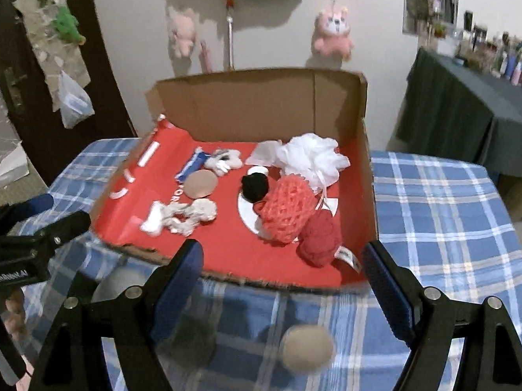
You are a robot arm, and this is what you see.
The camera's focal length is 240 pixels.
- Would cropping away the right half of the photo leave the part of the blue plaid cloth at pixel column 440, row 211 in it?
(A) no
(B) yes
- (A)
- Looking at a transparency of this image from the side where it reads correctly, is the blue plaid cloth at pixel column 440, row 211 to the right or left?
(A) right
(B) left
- (A)
